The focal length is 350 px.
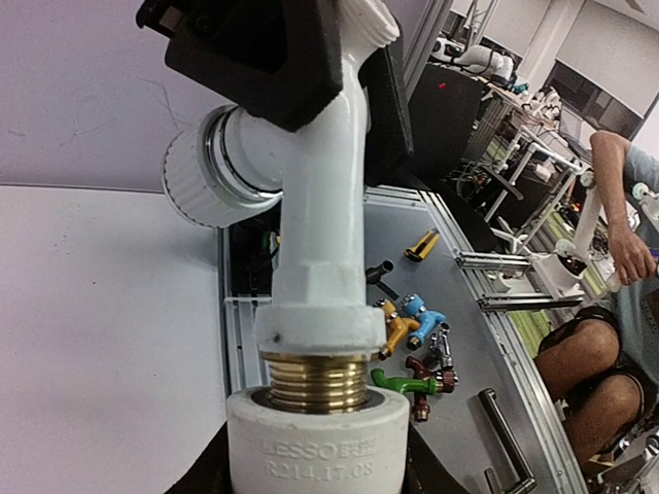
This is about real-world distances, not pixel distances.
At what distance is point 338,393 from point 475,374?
1.970 feet

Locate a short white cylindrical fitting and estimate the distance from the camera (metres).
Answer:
(317,449), 0.055 metres

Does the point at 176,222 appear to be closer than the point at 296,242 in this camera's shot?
No

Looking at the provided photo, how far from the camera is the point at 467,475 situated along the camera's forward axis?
0.41 m

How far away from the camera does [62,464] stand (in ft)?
0.92

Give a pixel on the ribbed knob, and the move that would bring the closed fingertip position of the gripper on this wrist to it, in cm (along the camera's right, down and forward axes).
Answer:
(197,183), offset (-3.7, -6.9, 0.7)

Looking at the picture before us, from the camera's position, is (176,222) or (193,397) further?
(176,222)

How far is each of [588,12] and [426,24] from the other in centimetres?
566.9

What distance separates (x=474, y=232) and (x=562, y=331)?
0.68 meters

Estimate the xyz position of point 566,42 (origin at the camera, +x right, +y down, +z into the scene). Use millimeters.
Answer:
(3830, -3084, 3915)

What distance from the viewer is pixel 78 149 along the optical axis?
1.824 ft

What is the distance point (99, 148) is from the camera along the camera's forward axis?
0.57 meters

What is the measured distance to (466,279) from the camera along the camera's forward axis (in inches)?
28.73

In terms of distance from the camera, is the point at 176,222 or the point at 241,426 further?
the point at 176,222

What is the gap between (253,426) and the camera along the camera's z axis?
0.191 feet

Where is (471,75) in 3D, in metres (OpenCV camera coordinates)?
(0.825, -0.906, 1.658)

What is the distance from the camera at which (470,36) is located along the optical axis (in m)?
2.29

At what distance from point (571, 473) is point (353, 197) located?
0.74 meters

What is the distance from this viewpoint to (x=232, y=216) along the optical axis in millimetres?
111
